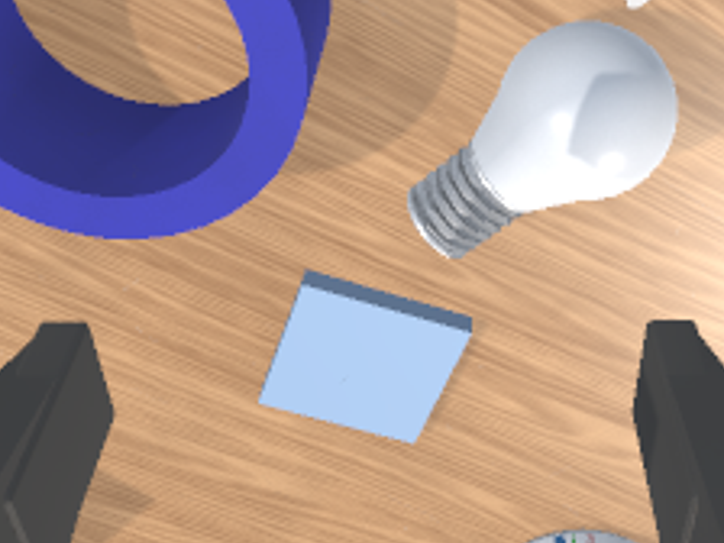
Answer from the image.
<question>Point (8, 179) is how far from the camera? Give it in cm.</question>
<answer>24.4 cm.</answer>
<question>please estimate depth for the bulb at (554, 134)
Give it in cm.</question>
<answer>22.5 cm.</answer>
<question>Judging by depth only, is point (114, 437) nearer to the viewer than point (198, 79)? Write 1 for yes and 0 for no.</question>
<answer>0</answer>
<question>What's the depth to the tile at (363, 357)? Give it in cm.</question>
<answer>33.0 cm.</answer>
